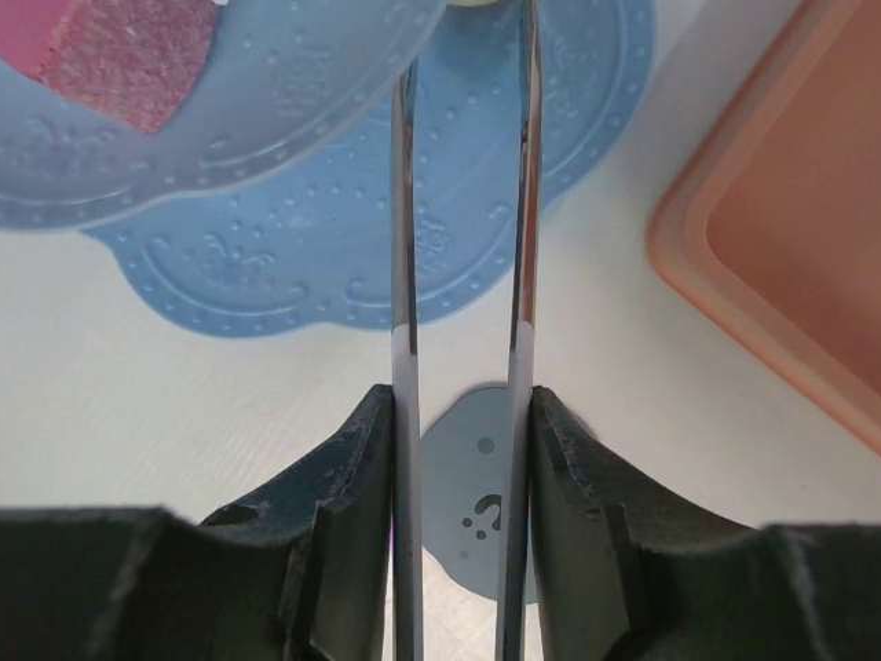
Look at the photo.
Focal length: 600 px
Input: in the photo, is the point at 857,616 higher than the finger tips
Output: No.
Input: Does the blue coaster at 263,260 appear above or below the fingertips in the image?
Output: Above.
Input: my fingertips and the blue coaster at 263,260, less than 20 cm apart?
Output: Yes.
